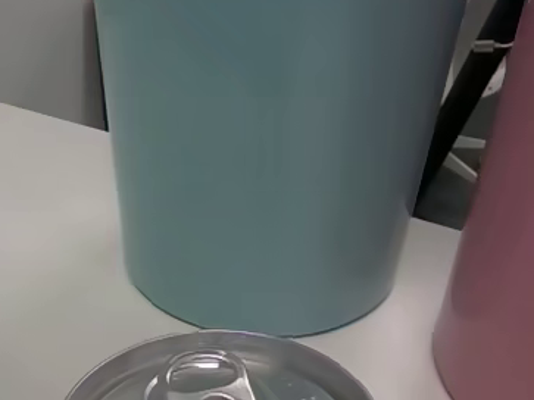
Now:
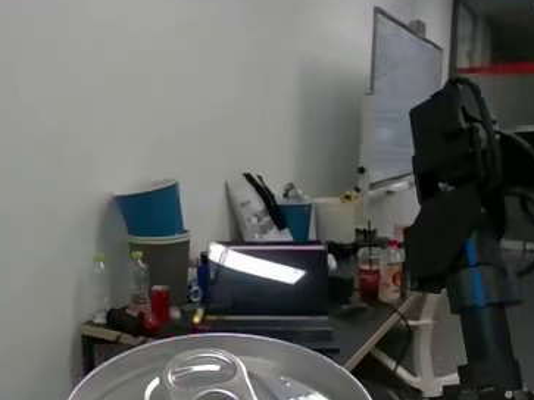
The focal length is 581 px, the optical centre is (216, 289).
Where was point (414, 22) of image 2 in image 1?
out of view
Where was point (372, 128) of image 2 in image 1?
out of view
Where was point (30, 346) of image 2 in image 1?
[41, 5]
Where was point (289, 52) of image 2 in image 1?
out of view
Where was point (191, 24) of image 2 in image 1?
out of view
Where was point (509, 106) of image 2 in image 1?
out of view
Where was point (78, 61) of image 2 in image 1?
out of view
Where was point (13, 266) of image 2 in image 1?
out of view
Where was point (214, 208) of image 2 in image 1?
out of view
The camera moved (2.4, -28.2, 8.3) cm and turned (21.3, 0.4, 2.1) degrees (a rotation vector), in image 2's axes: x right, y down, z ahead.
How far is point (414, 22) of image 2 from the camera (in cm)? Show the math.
In image 1: out of view, so can't triangulate
Estimated depth ≈ 453.1 cm
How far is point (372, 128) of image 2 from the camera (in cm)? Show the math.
In image 1: out of view, so can't triangulate
Estimated depth ≈ 296.7 cm
